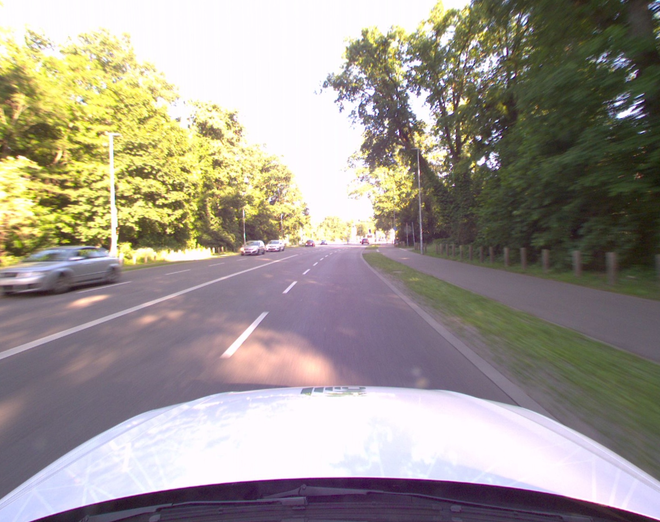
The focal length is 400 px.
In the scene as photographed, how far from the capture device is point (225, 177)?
5569 cm

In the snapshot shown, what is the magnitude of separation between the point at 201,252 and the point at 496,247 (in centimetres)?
3376

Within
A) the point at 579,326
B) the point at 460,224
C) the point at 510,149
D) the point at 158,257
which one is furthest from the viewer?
the point at 158,257

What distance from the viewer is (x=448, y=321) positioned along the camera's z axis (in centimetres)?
714

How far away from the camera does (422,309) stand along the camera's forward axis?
8449 millimetres

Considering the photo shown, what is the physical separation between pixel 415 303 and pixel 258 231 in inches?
2642

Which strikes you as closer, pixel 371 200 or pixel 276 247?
pixel 276 247

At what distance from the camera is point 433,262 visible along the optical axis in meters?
22.8

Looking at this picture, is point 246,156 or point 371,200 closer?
point 246,156

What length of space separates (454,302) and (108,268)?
11558 mm

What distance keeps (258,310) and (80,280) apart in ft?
23.9

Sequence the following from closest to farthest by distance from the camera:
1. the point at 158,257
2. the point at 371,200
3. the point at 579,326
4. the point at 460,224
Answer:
the point at 579,326 < the point at 460,224 < the point at 158,257 < the point at 371,200

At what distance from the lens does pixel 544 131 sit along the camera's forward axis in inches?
468

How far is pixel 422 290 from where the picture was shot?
36.2 ft

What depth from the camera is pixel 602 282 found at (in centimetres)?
1071

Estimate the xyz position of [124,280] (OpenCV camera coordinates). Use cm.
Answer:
(-768, 67, 1489)

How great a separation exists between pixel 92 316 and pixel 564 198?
16.2m

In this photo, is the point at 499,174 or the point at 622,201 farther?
the point at 499,174

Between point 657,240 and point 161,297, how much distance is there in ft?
44.9

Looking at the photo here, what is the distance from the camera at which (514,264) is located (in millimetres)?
17053

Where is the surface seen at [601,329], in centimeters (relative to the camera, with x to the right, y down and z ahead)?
(415, 102, 617)

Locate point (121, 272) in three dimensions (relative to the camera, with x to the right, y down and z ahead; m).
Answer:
(-7.74, 0.40, 14.78)

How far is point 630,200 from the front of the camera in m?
11.4
